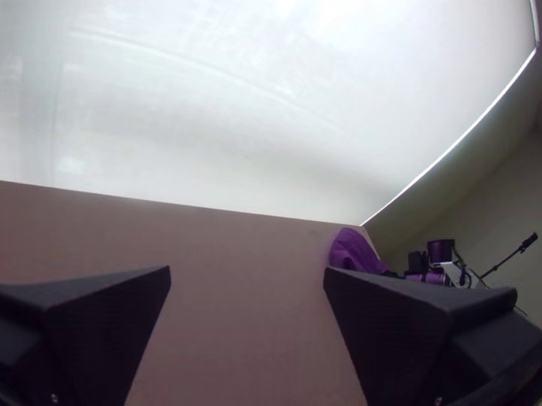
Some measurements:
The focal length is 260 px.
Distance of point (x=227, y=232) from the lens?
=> Approx. 20.3 in.
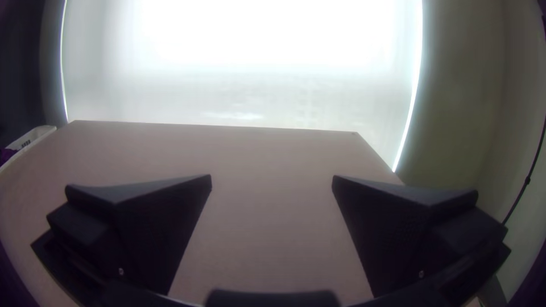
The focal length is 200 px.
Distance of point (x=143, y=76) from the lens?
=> Approx. 25.0 in.
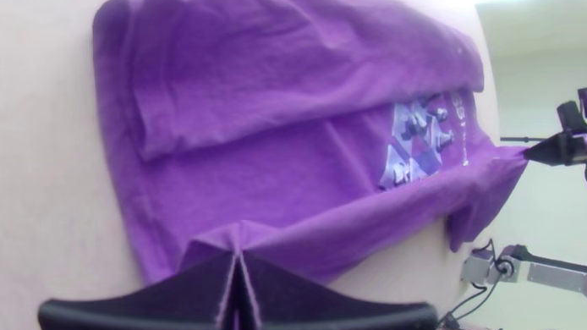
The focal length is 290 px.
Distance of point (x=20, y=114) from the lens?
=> Approx. 4.7 in.
